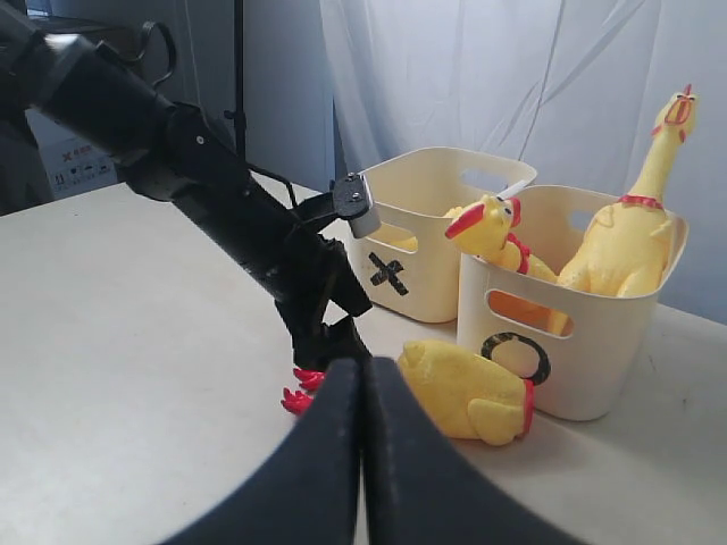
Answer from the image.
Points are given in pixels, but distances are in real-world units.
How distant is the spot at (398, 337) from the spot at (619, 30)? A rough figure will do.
52 cm

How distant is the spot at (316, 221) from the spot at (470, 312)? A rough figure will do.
19 cm

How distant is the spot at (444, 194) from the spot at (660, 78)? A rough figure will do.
32 cm

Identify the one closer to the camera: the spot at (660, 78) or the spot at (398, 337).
the spot at (398, 337)

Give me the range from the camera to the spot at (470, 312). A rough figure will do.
55 cm

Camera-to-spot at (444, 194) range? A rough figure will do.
83 cm

